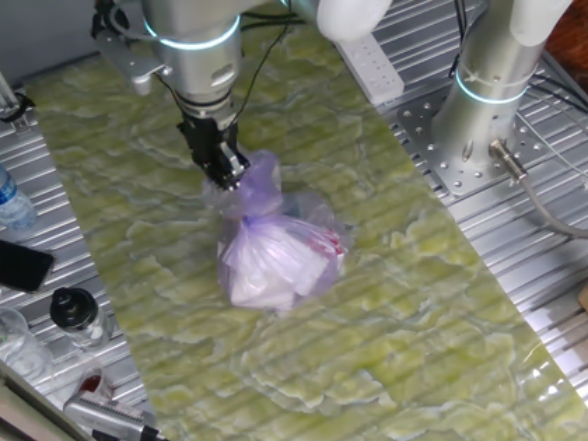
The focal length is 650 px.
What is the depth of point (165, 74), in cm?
72.7
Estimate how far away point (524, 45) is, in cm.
96.7
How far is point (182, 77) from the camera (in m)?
0.71
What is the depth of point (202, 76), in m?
0.71
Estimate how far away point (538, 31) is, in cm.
94.7
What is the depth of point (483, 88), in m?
1.06
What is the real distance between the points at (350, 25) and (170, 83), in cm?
22.6
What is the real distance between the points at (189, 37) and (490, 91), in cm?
57.3
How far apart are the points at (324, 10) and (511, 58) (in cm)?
47.2
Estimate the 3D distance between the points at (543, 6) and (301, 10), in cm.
42.1
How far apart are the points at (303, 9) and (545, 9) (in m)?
0.43
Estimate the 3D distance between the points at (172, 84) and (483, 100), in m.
0.56
